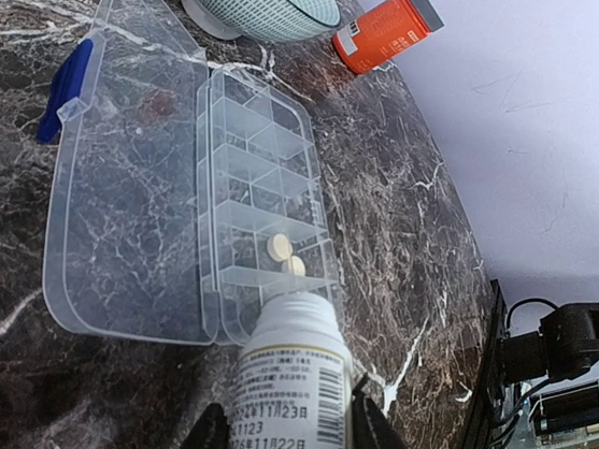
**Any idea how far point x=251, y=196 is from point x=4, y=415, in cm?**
Around 12.2 centimeters, point to point.

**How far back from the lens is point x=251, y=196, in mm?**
About 154 millimeters.

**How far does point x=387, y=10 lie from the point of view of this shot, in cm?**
Roughly 30.7 centimeters.

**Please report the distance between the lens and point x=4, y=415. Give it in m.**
Roughly 0.066 meters from the viewpoint.

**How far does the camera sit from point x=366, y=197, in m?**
0.271 meters.

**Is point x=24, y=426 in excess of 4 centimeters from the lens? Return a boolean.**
True

